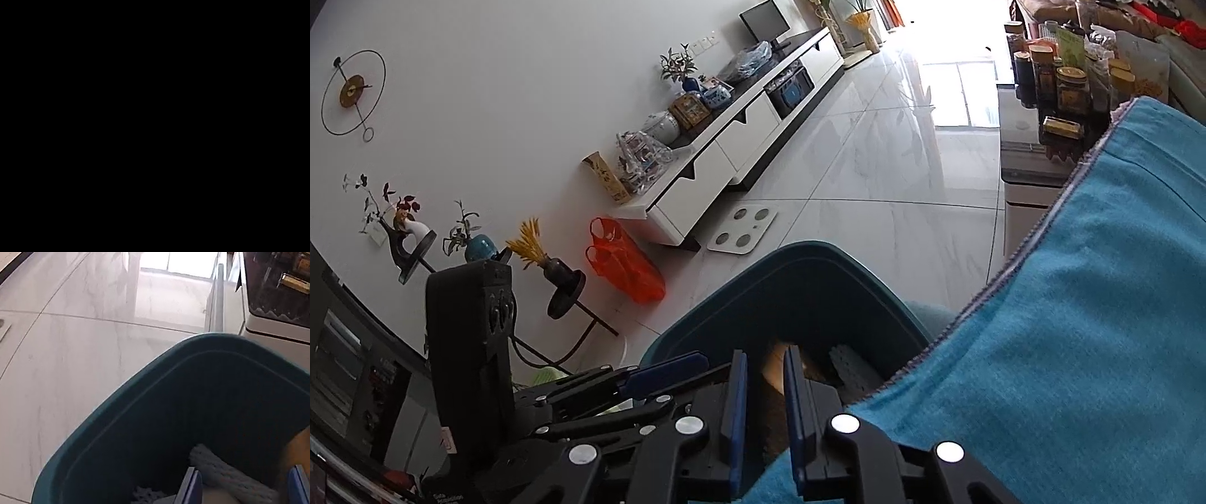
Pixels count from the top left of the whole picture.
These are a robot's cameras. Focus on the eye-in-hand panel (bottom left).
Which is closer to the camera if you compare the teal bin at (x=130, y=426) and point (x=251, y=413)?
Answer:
The teal bin at (x=130, y=426)
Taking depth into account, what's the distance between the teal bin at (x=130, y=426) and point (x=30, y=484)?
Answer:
74.5 cm
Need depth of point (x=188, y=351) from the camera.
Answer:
18.6 cm
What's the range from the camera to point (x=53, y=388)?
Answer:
99.4 cm
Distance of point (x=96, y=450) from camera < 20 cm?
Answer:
Yes
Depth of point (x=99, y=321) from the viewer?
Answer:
123.1 cm
